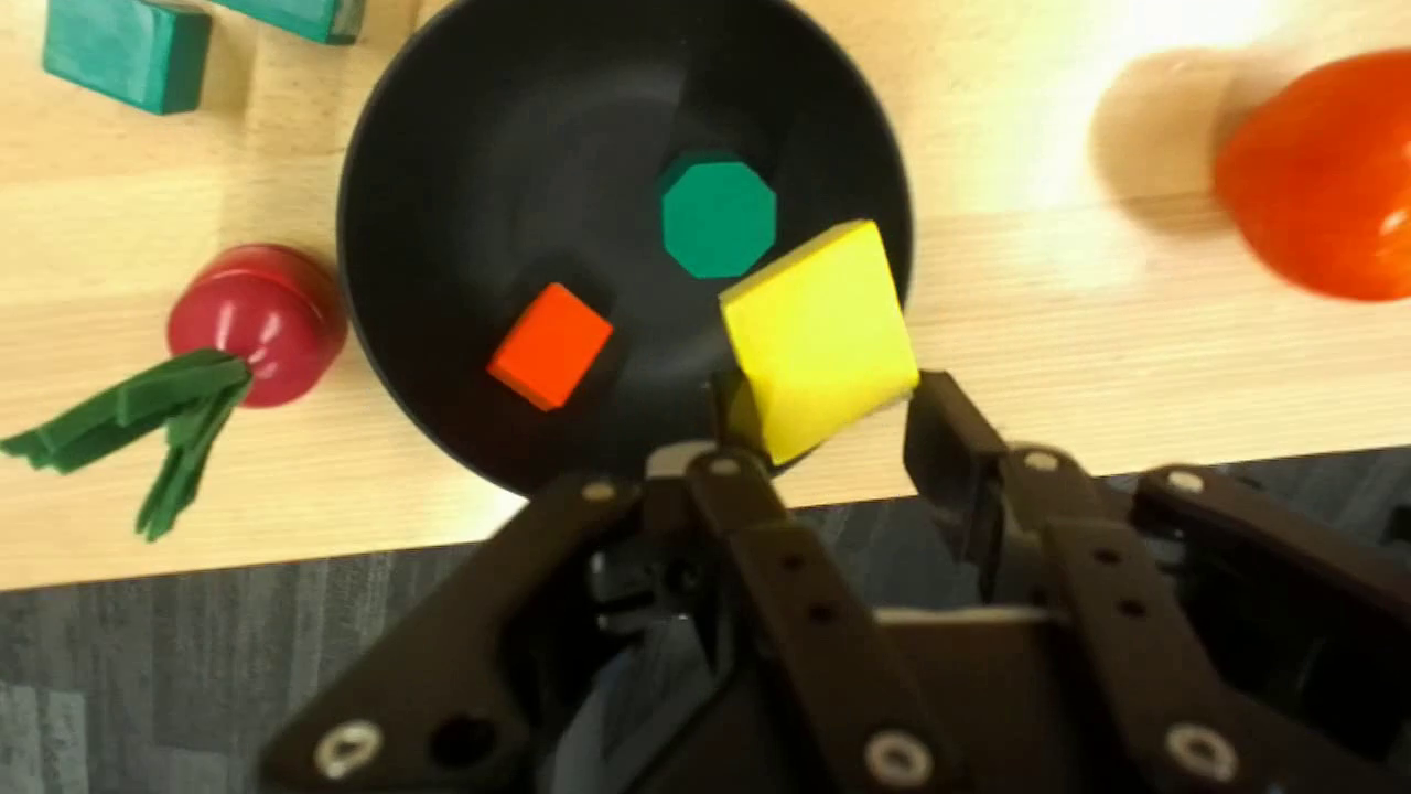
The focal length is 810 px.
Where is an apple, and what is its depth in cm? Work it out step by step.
Position in the image: (1328, 178)
Edge pixels: (1311, 71), (1311, 292)
Size in the image = 292 - 71 = 221 px
Real size ≈ 7.2 cm
Depth = focal length * real size / size in the image = 810 * 7.2 / 221 = 26.4 cm
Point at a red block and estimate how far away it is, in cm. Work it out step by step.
Position in the image: (551, 344)
Edge pixels: (518, 393), (584, 302)
Size in the image = sqrt((584 - 518)^2 + (393 - 302)^2) = 112 px
Real size ≈ 4.0 cm
Depth = focal length * real size / size in the image = 810 * 4.0 / 112 = 28.9 cm
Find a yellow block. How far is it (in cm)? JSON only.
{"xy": [821, 342], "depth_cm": 16.1}
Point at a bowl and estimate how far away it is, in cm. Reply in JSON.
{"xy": [441, 178], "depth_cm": 26.6}
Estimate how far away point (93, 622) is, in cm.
143.3
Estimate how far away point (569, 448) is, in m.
0.295
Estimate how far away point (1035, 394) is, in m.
0.345
